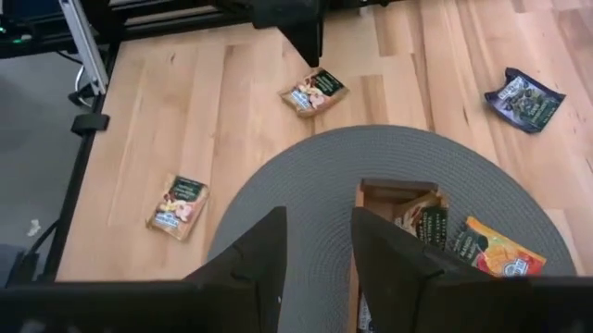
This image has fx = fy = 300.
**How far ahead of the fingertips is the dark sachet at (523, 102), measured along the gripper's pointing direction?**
0.260 meters

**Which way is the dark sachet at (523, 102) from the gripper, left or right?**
right

